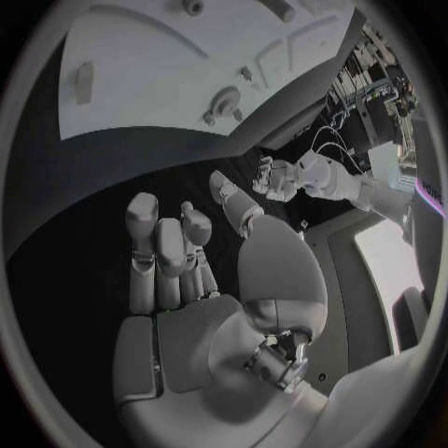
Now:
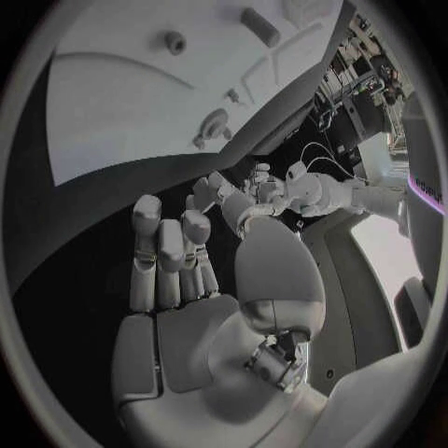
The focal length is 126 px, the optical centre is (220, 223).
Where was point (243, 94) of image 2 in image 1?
[256, 75]
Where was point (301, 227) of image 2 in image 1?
[306, 227]
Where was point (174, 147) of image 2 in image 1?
[183, 120]
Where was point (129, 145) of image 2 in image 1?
[138, 108]
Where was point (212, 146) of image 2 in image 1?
[222, 126]
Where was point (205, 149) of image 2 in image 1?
[215, 128]
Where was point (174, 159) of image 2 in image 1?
[182, 133]
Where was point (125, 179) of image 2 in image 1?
[131, 147]
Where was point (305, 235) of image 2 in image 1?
[309, 236]
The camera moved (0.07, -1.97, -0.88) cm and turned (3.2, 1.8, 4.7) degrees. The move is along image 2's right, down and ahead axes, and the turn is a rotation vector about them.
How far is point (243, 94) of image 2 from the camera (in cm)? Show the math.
Match in image 1: (256, 75)
Lens distortion: too large to triangulate
Depth ≈ 18.3 cm
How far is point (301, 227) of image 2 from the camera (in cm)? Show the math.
Match in image 1: (306, 227)
Lens distortion: too large to triangulate
Depth ≈ 227.8 cm
